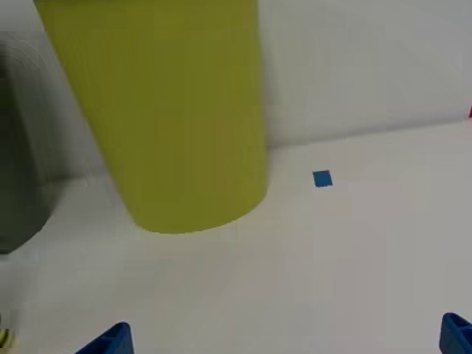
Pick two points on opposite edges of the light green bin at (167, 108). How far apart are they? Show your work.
Actual size ≈ 16.8 cm
Opposite edges: (82, 110), (263, 94)
Size in pixels = √((263 − 82)² + (110 − 94)²) = 182 px
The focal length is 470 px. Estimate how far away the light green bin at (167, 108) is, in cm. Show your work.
Depth = focal length × actual size / size in pixels = 470 × 16.8 / 182 = 43.4 cm
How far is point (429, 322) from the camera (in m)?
0.330
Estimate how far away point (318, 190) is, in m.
0.510
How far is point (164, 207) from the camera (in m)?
0.454
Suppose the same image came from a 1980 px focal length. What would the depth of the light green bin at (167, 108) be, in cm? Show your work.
Depth = focal length × actual size / size in pixels = 1980 × 16.8 / 182 = 182.8 cm
